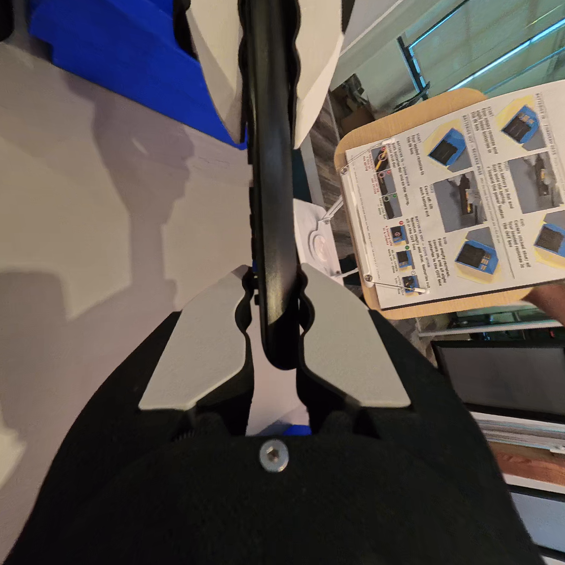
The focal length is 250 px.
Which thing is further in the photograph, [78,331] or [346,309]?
[78,331]

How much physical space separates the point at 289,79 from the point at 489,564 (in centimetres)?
17.9

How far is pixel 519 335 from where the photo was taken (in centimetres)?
396.8

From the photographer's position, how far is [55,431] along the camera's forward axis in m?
0.206

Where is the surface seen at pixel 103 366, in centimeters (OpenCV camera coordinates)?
(-17.3, 8.1, 23.9)

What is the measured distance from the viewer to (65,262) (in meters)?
0.233

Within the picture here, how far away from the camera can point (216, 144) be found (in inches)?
16.27

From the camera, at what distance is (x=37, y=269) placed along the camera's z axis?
218 mm

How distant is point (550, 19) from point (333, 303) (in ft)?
19.429

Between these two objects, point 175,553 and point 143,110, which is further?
point 143,110

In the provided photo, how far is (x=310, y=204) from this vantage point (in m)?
0.598

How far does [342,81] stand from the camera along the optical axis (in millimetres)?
3056

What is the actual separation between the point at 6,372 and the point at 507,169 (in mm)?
622

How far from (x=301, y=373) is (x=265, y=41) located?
0.452ft

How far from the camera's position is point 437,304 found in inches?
15.69

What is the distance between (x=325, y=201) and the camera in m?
2.329

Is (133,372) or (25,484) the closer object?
(133,372)

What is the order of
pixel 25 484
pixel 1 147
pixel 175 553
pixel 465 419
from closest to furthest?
pixel 175 553, pixel 465 419, pixel 25 484, pixel 1 147

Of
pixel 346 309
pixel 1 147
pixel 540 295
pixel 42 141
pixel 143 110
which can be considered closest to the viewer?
pixel 346 309

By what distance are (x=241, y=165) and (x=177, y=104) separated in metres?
0.138

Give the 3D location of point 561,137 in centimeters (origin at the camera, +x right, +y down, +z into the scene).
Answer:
(40.1, -20.9, 36.6)

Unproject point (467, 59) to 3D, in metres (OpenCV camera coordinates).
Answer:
(2.729, -3.279, 3.709)

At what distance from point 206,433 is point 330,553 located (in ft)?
0.104
